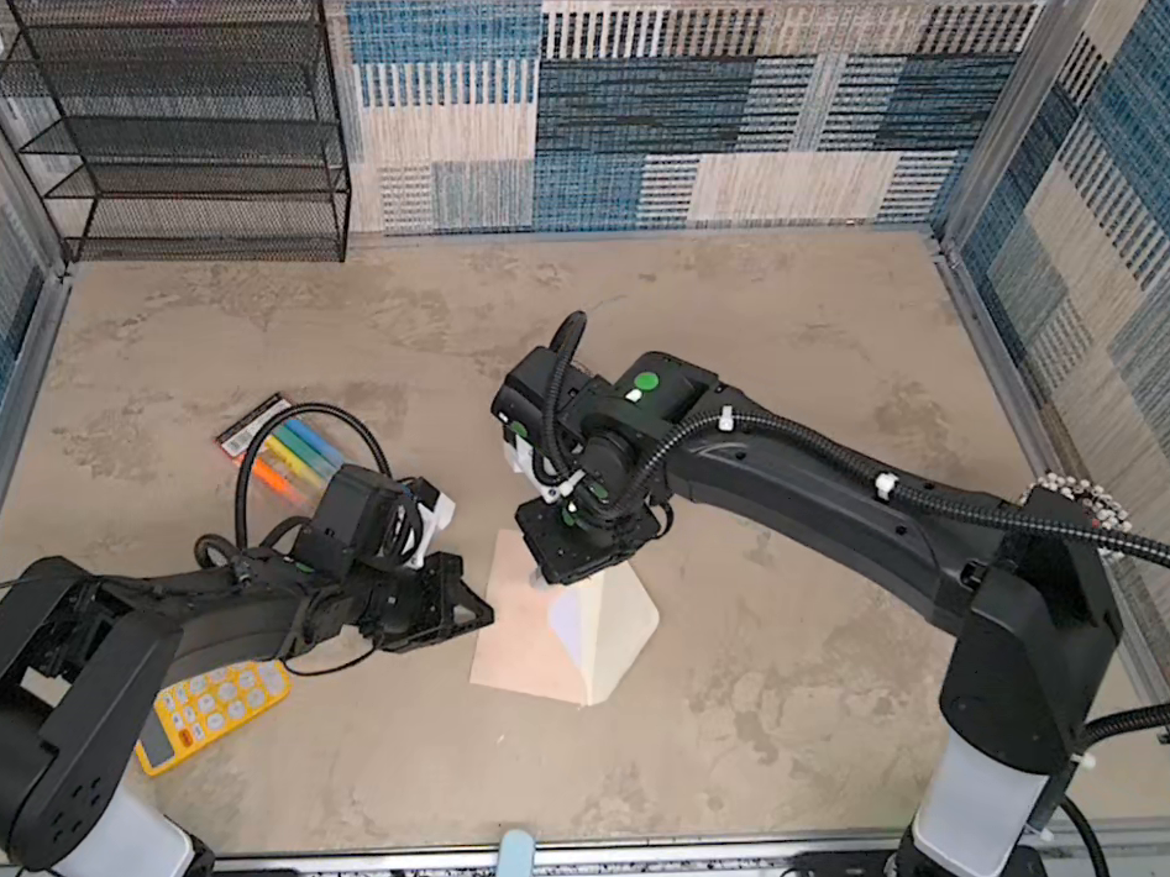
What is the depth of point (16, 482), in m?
1.019
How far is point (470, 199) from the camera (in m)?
1.216
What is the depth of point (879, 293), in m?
1.186
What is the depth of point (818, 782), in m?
0.816
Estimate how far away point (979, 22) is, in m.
1.031
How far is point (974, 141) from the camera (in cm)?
115.3
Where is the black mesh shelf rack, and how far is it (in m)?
(153, 120), 1.112 m
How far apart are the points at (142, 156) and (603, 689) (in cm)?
81.3
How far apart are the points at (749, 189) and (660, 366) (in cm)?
68.8
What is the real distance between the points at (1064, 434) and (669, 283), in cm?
47.0
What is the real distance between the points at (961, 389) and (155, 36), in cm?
99.4
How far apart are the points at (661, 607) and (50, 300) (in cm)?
86.8
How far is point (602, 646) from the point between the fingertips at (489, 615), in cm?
11.1
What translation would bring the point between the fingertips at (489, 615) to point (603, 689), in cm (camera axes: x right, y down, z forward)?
10.4, 6.1, -2.2
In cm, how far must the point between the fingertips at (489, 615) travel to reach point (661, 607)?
16.2
